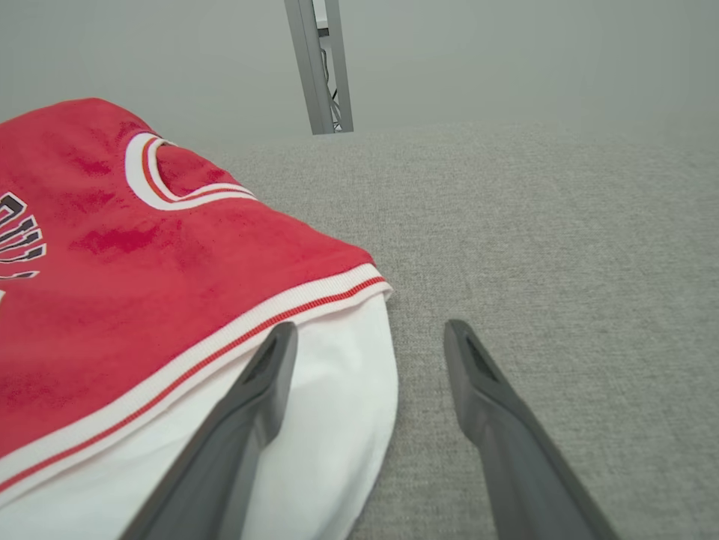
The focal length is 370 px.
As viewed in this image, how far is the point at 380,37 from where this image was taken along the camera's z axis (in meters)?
0.499

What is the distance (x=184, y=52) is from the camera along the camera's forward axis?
1.665ft

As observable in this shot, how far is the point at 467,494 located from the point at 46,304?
169mm

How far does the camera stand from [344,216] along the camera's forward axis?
7.84 inches

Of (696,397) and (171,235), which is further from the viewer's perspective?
(171,235)

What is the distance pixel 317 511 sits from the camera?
0.288 ft

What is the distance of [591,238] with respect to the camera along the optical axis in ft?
0.547

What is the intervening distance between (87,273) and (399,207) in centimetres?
15.4

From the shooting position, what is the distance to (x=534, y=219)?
0.595ft

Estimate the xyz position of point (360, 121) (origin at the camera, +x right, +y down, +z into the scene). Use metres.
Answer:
(0.001, -0.231, 0.578)

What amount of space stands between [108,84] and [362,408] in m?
0.648

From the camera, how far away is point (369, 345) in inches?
4.81

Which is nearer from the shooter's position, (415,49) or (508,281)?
(508,281)

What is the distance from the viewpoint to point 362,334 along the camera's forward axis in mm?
126

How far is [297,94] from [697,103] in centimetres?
59.2

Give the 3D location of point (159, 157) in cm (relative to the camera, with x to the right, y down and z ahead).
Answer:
(-11.7, -6.6, 21.6)

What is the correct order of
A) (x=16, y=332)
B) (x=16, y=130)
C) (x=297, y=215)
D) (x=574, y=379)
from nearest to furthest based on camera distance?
(x=574, y=379) < (x=16, y=332) < (x=297, y=215) < (x=16, y=130)

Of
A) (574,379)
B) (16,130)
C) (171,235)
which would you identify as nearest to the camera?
(574,379)

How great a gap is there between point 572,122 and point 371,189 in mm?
175

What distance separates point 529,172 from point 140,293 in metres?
0.214

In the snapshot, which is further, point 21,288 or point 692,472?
point 21,288

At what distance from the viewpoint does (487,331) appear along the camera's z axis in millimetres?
132

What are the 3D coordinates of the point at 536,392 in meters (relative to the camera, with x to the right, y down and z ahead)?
(0.054, 0.038, 0.113)
